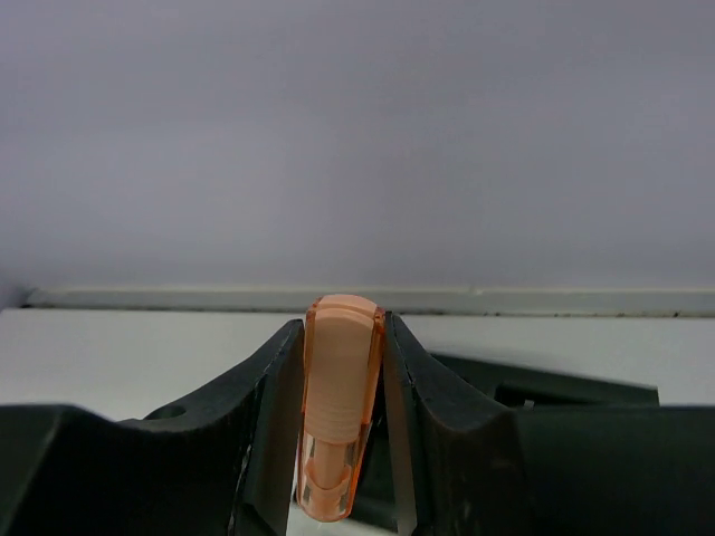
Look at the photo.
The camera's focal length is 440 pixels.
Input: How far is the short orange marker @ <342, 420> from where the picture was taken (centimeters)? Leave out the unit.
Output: 14.6
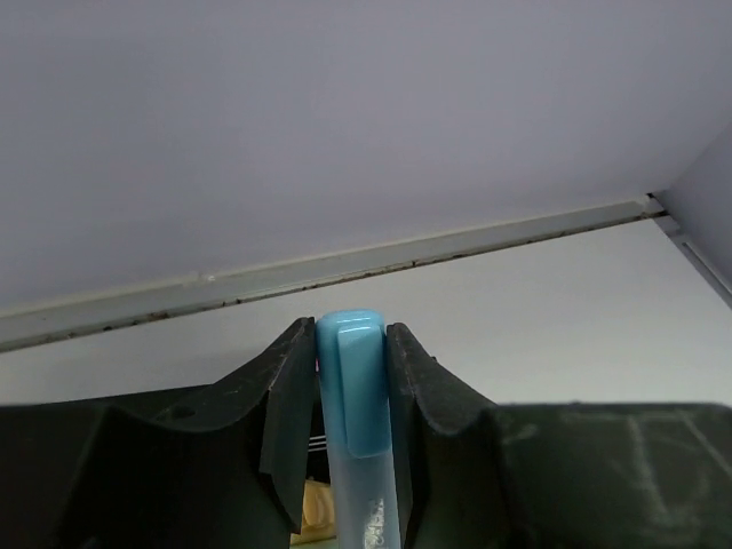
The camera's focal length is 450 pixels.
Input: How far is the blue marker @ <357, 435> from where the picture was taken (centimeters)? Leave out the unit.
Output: 13.9
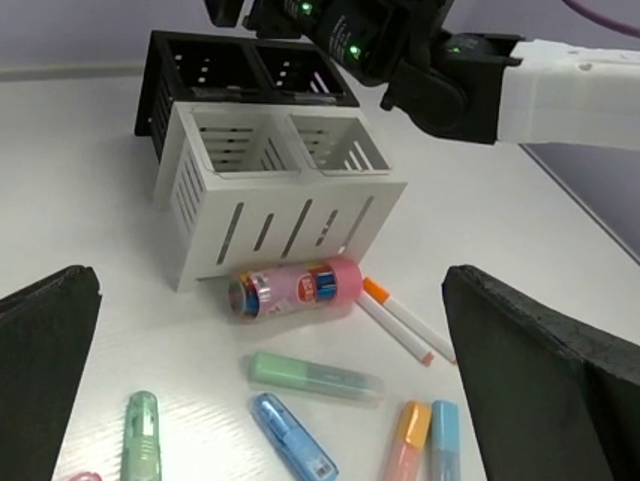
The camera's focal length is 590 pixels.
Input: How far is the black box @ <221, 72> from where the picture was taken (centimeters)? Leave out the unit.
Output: 59.3
